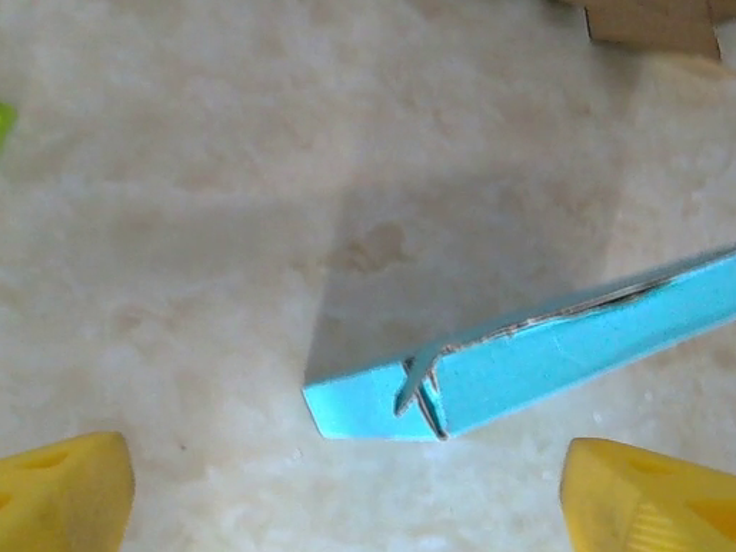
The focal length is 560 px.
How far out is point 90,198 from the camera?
287mm

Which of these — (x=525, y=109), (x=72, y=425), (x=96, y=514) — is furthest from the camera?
(x=525, y=109)

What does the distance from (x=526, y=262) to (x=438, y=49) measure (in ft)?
0.541

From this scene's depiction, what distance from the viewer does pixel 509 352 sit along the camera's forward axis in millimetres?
198

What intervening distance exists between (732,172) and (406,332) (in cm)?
34.6

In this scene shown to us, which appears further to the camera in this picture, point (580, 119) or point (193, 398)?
point (580, 119)

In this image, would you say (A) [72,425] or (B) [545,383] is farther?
(A) [72,425]

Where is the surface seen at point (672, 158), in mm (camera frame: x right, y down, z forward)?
(247, -96, 462)

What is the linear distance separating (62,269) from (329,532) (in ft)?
0.621

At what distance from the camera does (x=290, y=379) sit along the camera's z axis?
0.301 meters

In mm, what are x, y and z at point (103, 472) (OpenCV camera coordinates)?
(-40, 30, 83)

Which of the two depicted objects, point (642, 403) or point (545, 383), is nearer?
point (545, 383)

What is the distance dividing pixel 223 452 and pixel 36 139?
0.623 ft

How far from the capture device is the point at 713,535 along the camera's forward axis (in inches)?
2.54

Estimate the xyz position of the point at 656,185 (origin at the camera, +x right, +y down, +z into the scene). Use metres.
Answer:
(0.226, -0.071, 0.447)

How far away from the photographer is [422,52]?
1.299ft

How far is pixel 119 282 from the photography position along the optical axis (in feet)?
0.925

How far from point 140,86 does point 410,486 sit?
0.271 meters

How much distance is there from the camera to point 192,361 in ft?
0.936

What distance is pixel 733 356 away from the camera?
0.426 metres

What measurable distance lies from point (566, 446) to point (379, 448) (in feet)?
0.407

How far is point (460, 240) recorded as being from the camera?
1.197ft

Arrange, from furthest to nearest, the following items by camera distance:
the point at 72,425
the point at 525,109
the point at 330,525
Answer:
the point at 525,109 > the point at 330,525 > the point at 72,425
